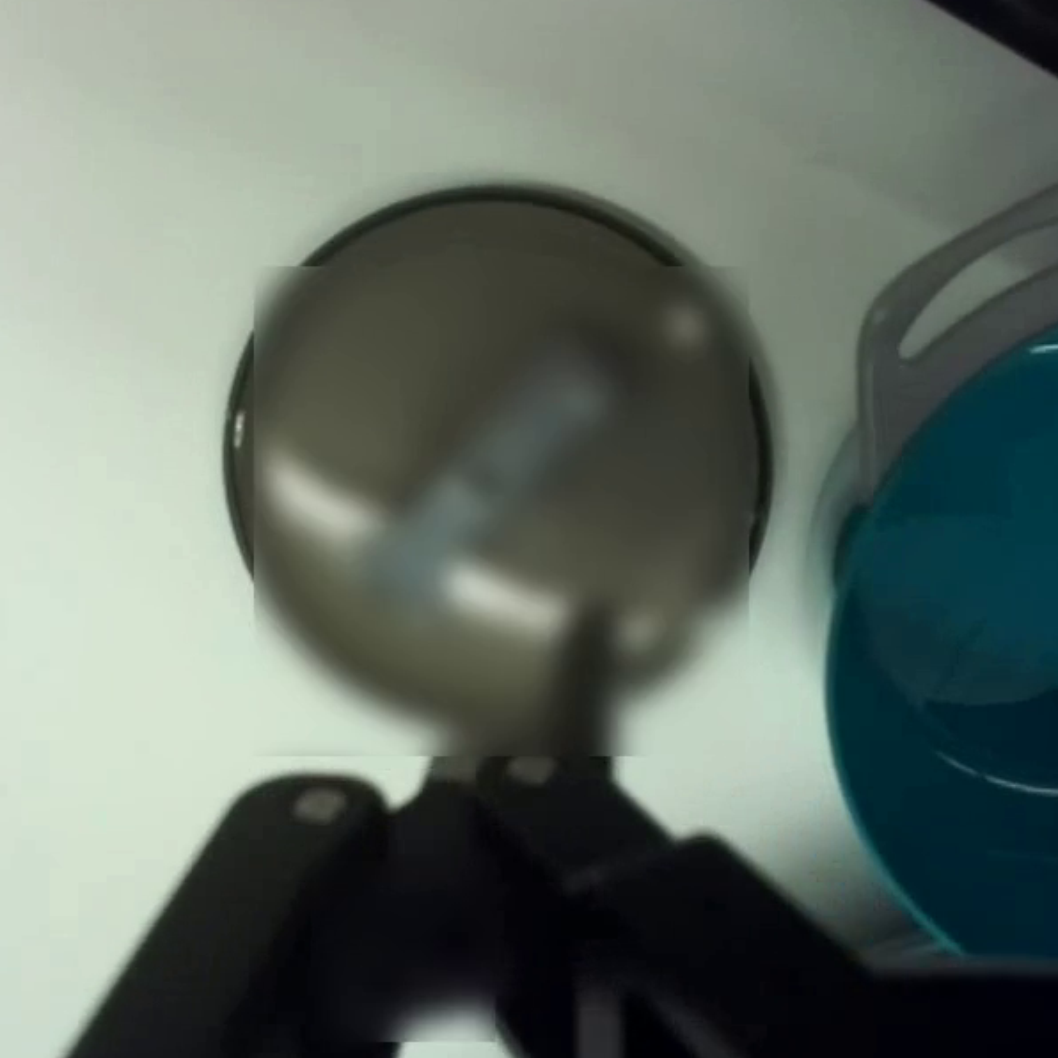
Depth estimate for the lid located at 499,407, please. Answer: Roughly 26.6 centimeters
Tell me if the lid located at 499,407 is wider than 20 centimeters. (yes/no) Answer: No
